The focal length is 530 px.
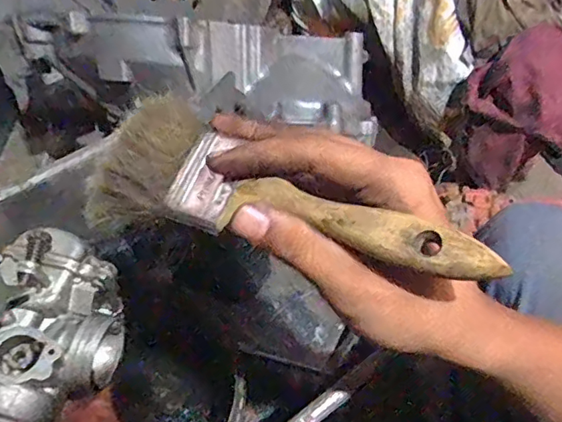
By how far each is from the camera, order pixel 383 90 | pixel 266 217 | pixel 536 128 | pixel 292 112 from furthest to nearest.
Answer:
pixel 383 90, pixel 536 128, pixel 292 112, pixel 266 217

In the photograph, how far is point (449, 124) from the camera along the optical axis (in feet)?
3.058

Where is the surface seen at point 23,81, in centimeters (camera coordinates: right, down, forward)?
(-47.0, -23.7, 107.0)

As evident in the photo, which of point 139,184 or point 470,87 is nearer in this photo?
point 139,184

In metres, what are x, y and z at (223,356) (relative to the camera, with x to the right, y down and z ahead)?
(-0.051, 0.134, 0.486)

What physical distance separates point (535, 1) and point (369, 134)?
397 millimetres

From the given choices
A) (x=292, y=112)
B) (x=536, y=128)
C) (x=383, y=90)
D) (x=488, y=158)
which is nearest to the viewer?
(x=292, y=112)

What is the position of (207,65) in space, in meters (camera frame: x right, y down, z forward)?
(-0.086, -0.176, 0.680)

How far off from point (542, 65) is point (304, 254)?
0.764 m

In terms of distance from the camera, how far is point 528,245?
1.330ft

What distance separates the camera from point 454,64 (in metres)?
0.892

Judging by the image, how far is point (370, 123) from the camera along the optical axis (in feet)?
2.391

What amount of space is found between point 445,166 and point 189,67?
0.536 m

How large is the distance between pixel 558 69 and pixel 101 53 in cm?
67.3

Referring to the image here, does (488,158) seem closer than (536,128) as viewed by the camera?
No

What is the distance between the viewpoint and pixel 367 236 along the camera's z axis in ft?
0.716

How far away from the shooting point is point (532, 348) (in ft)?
0.855

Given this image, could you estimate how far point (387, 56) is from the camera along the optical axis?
975 mm

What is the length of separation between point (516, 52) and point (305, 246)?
763 millimetres

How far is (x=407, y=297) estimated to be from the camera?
227 millimetres

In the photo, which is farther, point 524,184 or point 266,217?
point 524,184

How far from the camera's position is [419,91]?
0.953 m

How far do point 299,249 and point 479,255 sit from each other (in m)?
0.076
